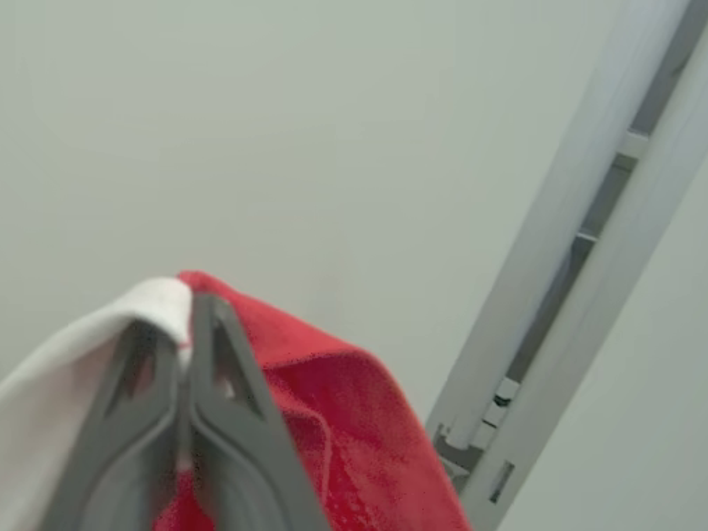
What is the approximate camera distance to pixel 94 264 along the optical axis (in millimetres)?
678

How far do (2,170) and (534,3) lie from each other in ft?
1.79

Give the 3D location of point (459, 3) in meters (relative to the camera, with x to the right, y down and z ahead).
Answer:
(0.077, -0.200, 0.563)

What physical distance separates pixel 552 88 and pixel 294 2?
0.713ft

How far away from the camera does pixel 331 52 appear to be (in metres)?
0.59

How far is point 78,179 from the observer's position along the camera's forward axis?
67.9 cm

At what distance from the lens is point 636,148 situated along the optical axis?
54.7 centimetres

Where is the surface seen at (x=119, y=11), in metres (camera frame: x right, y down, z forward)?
(-0.227, -0.254, 0.651)

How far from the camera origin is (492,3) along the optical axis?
55.8cm

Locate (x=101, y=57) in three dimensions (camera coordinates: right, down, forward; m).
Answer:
(-0.250, -0.212, 0.661)

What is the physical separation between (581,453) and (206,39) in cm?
45.4

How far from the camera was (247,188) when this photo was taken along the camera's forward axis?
0.62 meters

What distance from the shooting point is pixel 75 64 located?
67.2 cm

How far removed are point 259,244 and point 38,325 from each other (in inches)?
11.09

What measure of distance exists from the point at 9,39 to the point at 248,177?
342 mm

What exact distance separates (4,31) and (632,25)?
596 mm

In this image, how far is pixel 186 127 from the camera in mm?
638

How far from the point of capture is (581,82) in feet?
1.79
